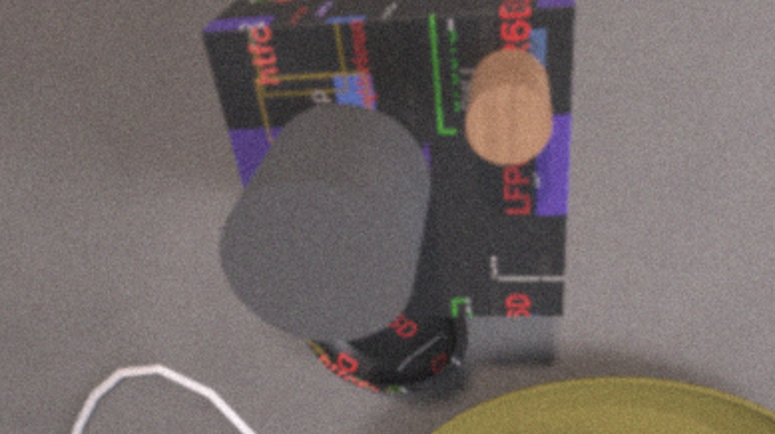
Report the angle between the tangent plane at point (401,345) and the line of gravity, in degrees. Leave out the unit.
90
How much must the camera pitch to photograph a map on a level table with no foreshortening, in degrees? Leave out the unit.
33
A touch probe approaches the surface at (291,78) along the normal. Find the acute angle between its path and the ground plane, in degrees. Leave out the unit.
90
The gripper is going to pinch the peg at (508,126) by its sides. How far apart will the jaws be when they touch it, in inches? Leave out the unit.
0.8
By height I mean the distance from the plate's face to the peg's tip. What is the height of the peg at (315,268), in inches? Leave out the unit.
1.6
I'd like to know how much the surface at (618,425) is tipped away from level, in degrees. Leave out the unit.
0
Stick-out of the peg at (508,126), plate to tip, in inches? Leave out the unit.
0.9
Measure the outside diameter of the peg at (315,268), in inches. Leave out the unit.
1.8
